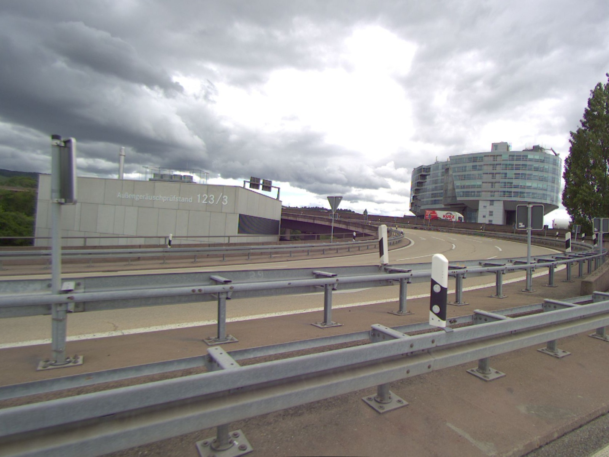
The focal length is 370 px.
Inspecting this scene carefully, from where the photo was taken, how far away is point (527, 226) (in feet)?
24.8

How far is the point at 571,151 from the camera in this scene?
1217 inches

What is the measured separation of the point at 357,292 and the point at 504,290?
2881 millimetres

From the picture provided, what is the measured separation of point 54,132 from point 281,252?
1728 cm

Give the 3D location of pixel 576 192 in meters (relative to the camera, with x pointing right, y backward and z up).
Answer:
(22.66, -29.84, 2.91)

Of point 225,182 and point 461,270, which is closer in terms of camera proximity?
point 461,270

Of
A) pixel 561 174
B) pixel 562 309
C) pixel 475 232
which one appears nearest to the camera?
pixel 562 309

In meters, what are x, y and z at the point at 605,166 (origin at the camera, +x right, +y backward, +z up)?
(25.51, -30.19, 5.07)

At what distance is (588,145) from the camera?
29.8 metres

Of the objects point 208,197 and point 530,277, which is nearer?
point 530,277

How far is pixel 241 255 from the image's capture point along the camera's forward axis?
18.5 meters

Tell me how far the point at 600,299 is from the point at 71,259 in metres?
16.9

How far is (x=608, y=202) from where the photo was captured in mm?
28912

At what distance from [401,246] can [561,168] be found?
17.4m

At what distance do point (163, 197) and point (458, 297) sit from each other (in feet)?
192

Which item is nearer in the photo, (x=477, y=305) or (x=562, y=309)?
(x=562, y=309)

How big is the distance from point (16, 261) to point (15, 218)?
282ft

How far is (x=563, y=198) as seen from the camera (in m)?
32.1

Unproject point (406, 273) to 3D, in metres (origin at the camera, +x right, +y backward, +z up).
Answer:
(1.46, -5.25, -0.61)

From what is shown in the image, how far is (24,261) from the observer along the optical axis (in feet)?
48.0

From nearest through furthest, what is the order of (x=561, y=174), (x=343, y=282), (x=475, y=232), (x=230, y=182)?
(x=343, y=282)
(x=561, y=174)
(x=475, y=232)
(x=230, y=182)

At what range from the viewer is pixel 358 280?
210 inches

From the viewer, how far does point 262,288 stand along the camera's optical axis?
4.49 meters
